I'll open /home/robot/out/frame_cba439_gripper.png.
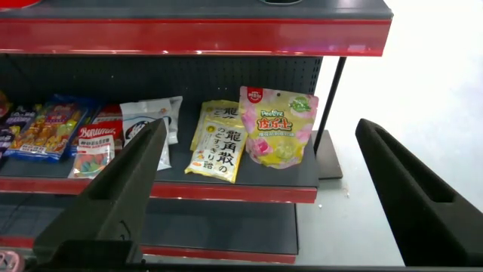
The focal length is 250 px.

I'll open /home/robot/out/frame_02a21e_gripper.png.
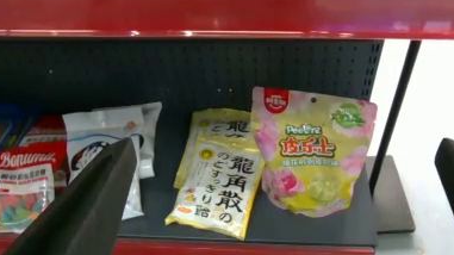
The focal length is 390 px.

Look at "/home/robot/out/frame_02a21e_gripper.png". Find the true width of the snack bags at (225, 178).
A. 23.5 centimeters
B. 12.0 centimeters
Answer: B
